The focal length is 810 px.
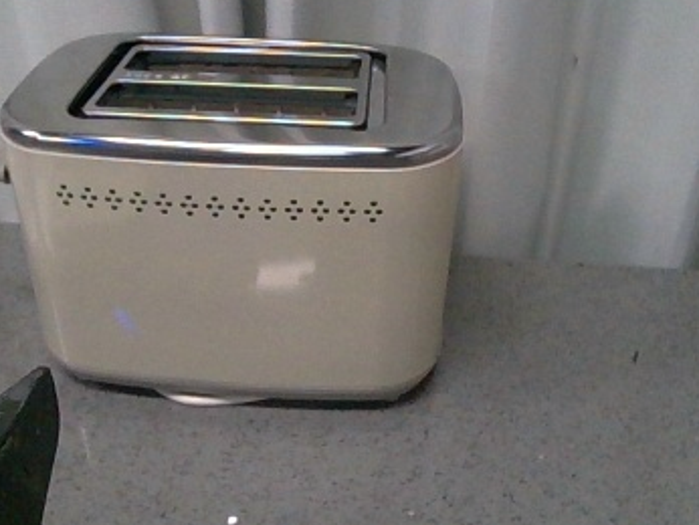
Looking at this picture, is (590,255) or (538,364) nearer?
(538,364)

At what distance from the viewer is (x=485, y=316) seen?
57.7 cm

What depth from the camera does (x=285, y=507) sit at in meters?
0.433

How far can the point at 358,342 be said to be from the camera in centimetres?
45.7

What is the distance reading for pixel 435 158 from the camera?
0.405 meters

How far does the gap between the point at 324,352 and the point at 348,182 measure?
111mm

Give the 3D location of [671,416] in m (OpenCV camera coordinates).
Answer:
(0.193, 0.092, 0.500)

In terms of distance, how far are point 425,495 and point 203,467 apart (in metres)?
0.123

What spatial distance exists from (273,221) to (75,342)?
0.155 m

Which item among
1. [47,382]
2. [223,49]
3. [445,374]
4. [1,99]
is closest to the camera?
[47,382]

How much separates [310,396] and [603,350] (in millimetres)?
204

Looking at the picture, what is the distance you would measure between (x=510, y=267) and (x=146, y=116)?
326 mm

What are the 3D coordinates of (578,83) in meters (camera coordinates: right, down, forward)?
(0.171, -0.134, 0.602)

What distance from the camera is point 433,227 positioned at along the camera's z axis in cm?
42.8

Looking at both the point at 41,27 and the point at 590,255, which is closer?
the point at 41,27

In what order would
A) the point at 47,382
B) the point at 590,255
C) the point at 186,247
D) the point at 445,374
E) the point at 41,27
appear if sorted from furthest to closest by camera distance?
the point at 590,255 → the point at 41,27 → the point at 445,374 → the point at 186,247 → the point at 47,382

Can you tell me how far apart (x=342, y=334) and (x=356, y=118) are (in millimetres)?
121

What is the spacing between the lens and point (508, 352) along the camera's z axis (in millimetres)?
544

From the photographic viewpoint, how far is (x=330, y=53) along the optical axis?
0.491 m

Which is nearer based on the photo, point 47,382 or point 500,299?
point 47,382

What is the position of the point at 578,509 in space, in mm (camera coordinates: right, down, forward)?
(121, 130, 441)

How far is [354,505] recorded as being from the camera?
0.437 metres

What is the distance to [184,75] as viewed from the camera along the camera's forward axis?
0.460 m
